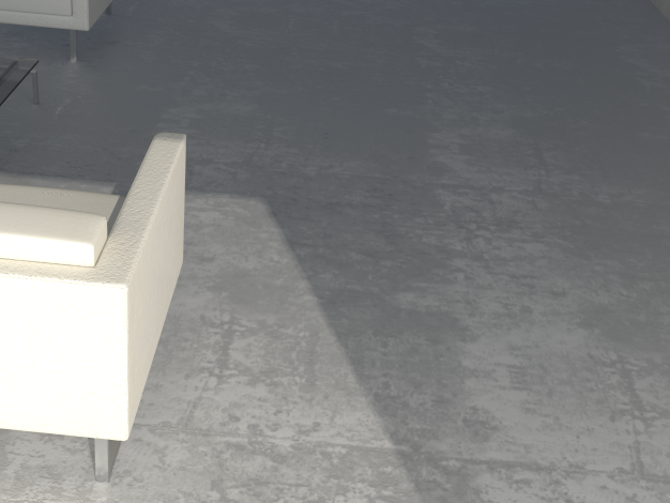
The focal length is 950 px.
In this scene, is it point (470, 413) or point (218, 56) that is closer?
point (470, 413)

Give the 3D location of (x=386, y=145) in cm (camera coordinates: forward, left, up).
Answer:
(416, -23, 47)

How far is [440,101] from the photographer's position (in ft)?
15.3

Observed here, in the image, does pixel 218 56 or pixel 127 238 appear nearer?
pixel 127 238

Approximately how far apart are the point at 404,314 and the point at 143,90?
2.01m

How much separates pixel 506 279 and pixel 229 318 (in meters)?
0.99

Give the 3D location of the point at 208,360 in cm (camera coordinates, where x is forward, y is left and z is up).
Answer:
(277, 37, -32)

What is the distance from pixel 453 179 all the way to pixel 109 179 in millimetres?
1394

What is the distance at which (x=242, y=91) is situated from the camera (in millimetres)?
4534

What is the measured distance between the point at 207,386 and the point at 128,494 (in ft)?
1.45

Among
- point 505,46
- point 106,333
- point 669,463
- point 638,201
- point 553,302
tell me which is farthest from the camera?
point 505,46

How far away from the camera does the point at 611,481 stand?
2.52 meters

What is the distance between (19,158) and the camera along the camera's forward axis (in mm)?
3717

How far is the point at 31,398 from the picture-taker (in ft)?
7.12

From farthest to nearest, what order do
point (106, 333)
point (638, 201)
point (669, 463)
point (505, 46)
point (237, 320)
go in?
point (505, 46)
point (638, 201)
point (237, 320)
point (669, 463)
point (106, 333)

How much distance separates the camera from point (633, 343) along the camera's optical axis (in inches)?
121

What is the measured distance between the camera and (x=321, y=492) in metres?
2.38

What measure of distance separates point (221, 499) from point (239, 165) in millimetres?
1810

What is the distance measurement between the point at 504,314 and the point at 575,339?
0.76ft

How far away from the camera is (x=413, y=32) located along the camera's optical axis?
5.55 m

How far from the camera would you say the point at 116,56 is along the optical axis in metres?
4.78

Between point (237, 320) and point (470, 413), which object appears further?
point (237, 320)

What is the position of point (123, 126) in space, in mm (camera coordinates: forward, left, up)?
(4065, 919, 542)
